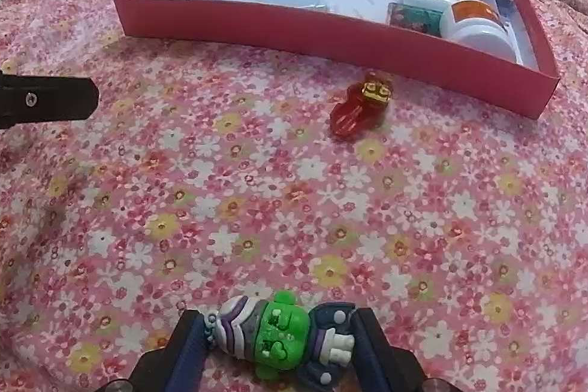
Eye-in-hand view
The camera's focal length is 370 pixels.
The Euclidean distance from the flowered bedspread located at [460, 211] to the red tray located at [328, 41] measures 0.11 m.
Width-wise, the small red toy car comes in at 0.02 m.
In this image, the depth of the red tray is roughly 0.18 m.
